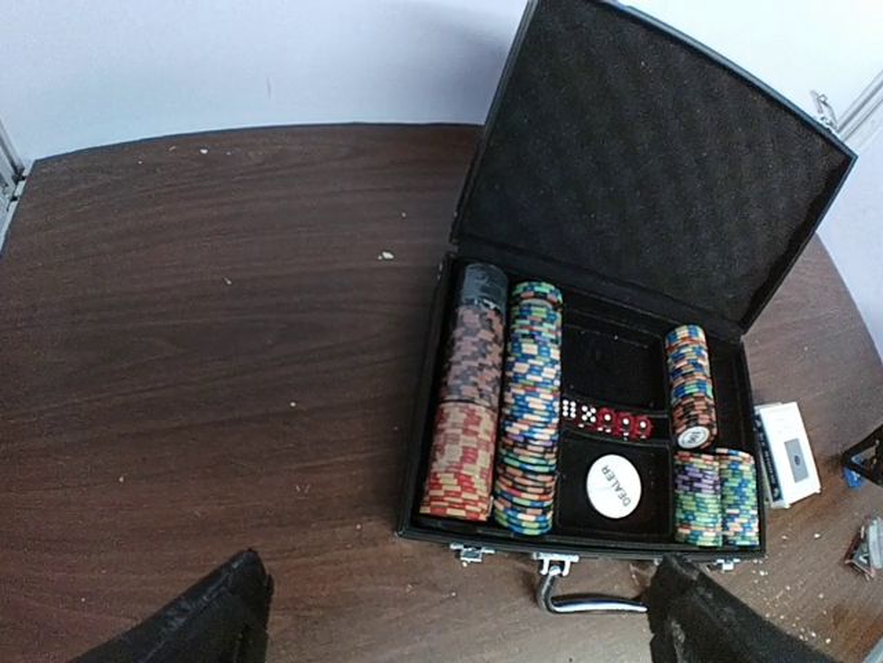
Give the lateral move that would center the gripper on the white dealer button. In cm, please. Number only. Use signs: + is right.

+11.4

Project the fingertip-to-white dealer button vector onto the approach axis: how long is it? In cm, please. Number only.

18.3

